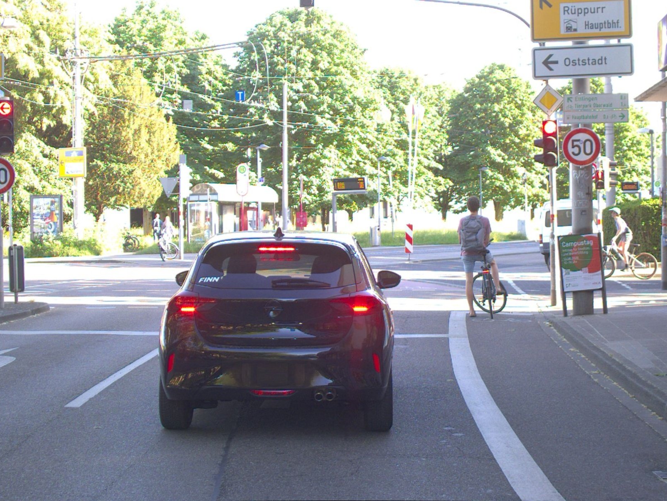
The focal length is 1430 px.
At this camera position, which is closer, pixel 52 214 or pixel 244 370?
pixel 244 370

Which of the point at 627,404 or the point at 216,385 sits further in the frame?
the point at 627,404

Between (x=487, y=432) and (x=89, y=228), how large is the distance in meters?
51.2

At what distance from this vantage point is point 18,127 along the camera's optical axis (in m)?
65.7

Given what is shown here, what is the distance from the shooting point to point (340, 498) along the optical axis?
8.16m

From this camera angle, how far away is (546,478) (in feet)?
29.0

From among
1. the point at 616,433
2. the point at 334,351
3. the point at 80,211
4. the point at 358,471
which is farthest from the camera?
the point at 80,211

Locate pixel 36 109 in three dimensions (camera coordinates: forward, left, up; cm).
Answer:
(6341, 1317, 621)

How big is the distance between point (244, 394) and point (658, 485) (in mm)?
2788

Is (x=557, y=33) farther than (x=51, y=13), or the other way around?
(x=51, y=13)

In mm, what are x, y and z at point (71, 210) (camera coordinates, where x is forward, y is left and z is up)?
(60856, 11162, 1701)

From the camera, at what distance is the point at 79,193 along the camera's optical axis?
215 feet

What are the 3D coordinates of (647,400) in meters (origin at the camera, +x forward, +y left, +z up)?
(12.35, -2.72, -1.29)

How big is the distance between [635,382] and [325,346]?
171 inches

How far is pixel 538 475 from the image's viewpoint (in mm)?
9001

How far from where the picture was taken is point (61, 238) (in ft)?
198

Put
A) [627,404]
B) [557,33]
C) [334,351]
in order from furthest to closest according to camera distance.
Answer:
[557,33] > [627,404] > [334,351]

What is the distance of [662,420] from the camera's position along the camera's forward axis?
1129 centimetres

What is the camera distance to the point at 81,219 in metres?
61.2

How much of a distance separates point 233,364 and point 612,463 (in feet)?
8.60

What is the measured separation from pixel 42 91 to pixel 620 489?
56761 mm

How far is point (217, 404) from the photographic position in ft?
32.1

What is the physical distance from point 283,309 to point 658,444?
2.84m
